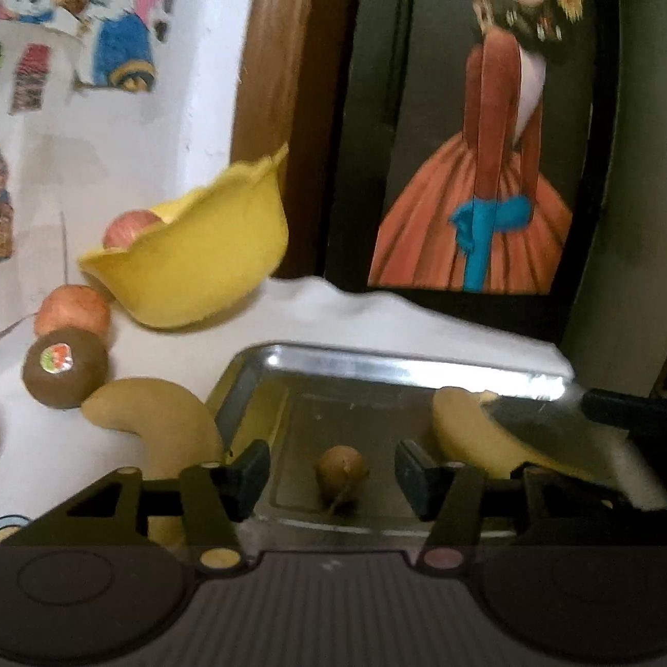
Query: Scanning sideways across the image, starting from which edge, left or right, would the kiwi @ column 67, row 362 turn up sooner?
Result: left
Query: In a left-to-right mirrored copy of this picture, which half holds the kiwi: left or right?
Result: right
Query: Which side of the photo is the yellow bowl @ column 224, row 237 on, left or right?
Result: left
Query: Between the yellow bowl @ column 224, row 237 and the image centre, which has the larger pixel x-coordinate, the centre or the object?
Result: the centre
